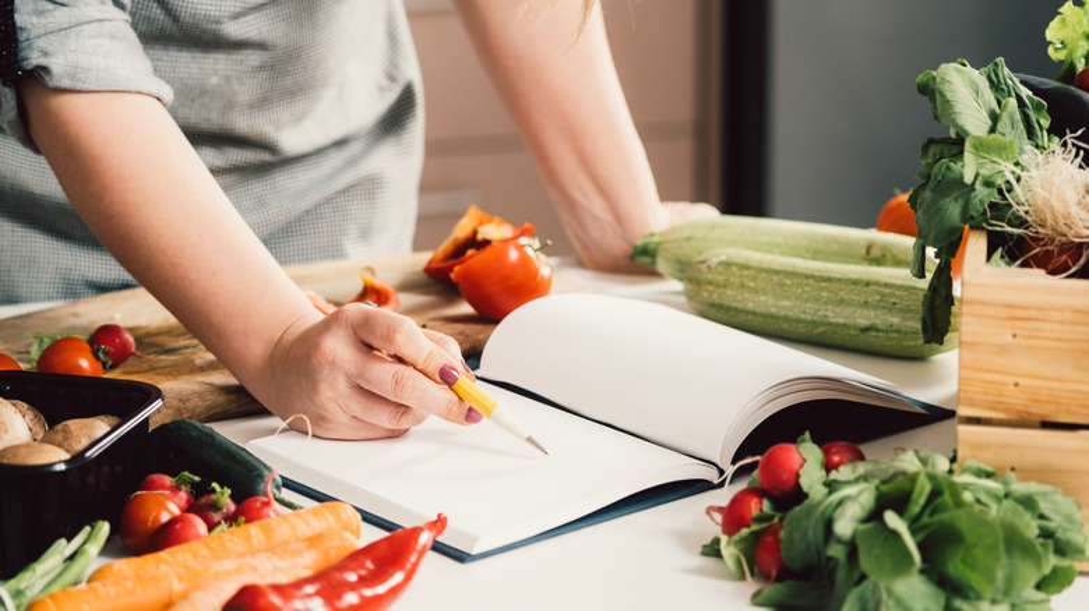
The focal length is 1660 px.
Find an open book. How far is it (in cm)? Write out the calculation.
Location: (594, 421)
Edge pixels: (292, 483), (945, 410)
Apparent size = sqrt((945 - 292)^2 + (483 - 410)^2) = 657 px
Real size: about 35.1 cm
Depth = focal length * real size / apparent size = 1660 * 35.1 / 657 = 88.7 cm
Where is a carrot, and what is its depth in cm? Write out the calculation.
Location: (236, 540)
Edge pixels: (88, 579), (356, 512)
Apparent size = sqrt((356 - 88)^2 + (579 - 512)^2) = 276 px
Real size: about 12.3 cm
Depth = focal length * real size / apparent size = 1660 * 12.3 / 276 = 74.0 cm
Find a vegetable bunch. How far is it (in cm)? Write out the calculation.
Location: (968, 169)
Edge pixels: (923, 339), (998, 60)
Apparent size = sqrt((998 - 923)^2 + (339 - 60)^2) = 289 px
Real size: about 14.6 cm
Depth = focal length * real size / apparent size = 1660 * 14.6 / 289 = 83.9 cm
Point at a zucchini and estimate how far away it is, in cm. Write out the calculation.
Location: (771, 240)
Edge pixels: (637, 243), (913, 243)
Apparent size = 913 - 637 = 276 px
Real size: about 19.8 cm
Depth = focal length * real size / apparent size = 1660 * 19.8 / 276 = 119.1 cm
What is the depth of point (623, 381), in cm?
92.5
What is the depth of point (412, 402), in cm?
87.9
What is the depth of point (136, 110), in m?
0.952
